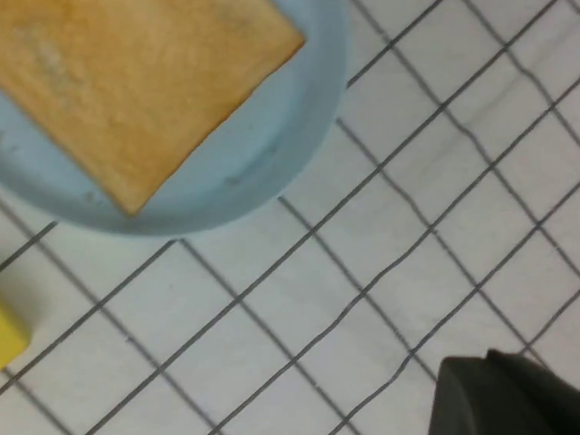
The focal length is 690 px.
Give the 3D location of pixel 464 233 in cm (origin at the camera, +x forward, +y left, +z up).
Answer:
(36.0, -8.7, -0.8)

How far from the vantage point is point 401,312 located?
13.64 inches

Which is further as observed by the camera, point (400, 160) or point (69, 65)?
point (400, 160)

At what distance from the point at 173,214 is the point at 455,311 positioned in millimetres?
150

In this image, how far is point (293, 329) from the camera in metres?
0.328

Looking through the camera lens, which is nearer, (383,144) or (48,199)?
(48,199)

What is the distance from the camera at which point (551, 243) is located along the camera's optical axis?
0.377 metres

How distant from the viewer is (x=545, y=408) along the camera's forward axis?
10.2 centimetres

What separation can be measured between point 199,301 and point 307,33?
13.6 centimetres

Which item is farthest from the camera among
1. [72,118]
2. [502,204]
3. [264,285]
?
[502,204]

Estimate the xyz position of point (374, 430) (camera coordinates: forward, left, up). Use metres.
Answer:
(0.339, -0.040, -0.103)

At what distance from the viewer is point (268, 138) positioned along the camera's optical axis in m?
0.328

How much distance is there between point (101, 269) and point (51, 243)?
2.4 centimetres

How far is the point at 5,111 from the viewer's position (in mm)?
288

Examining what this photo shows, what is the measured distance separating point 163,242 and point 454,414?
0.728ft

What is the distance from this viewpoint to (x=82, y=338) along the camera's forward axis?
0.296 metres

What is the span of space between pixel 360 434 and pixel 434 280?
83 millimetres

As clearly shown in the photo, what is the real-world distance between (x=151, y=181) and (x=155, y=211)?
1.8 centimetres

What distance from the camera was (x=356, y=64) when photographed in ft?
1.133

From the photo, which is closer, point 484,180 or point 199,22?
point 199,22

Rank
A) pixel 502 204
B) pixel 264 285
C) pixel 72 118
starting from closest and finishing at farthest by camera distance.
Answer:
1. pixel 72 118
2. pixel 264 285
3. pixel 502 204

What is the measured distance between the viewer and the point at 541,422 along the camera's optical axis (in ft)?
0.324

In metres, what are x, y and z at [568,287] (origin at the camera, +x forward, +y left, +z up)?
(0.378, -0.142, -0.037)
